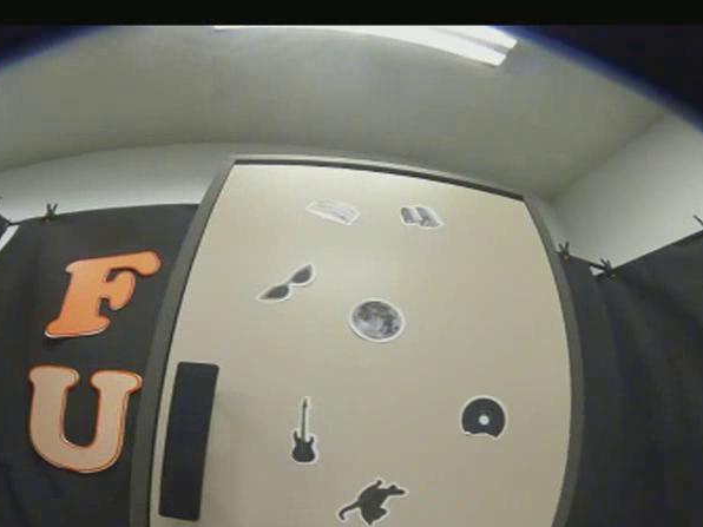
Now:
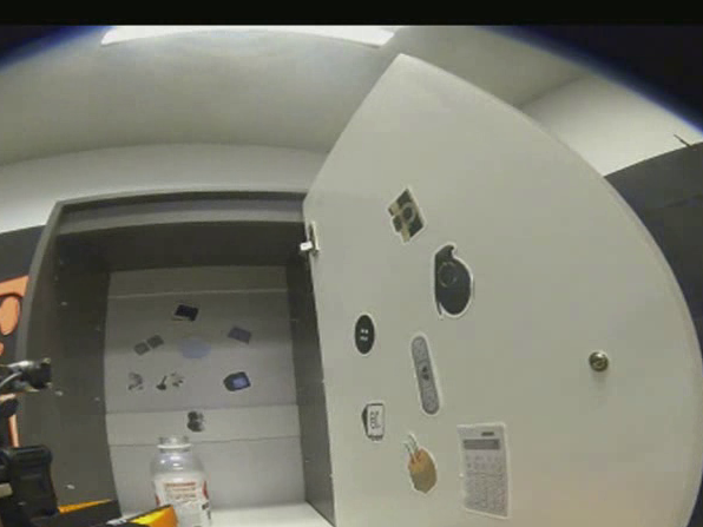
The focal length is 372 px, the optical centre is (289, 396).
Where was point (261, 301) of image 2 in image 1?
hidden
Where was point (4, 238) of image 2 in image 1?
[129, 212]
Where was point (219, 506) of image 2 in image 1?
hidden
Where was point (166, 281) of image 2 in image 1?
hidden
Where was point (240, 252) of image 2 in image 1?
hidden
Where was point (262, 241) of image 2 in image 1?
hidden
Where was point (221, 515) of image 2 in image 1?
out of view
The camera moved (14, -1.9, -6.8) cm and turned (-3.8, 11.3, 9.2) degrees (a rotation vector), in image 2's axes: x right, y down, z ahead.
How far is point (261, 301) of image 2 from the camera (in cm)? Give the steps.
In image 1: hidden, so can't triangulate
Depth by eye ≈ 77.0 cm
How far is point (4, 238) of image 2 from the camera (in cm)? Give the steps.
In image 1: (129, 212)
Lens distortion: too large to triangulate
Depth by eye ≈ 81.7 cm
